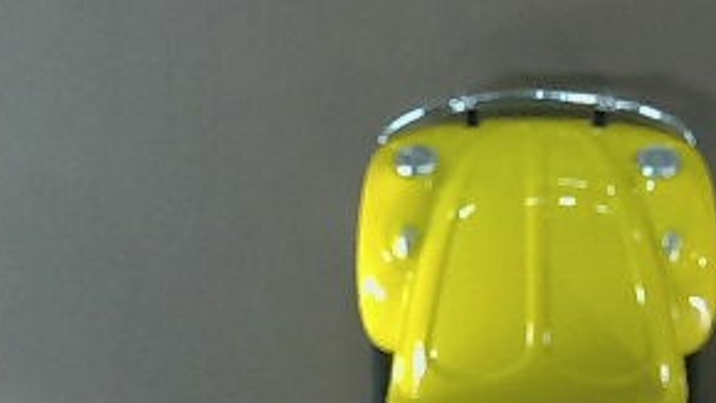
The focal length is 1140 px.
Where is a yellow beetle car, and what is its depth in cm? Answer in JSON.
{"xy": [541, 226], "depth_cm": 14.4}
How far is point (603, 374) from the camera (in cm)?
13.9
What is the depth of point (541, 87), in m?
0.168
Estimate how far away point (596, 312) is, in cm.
14.1
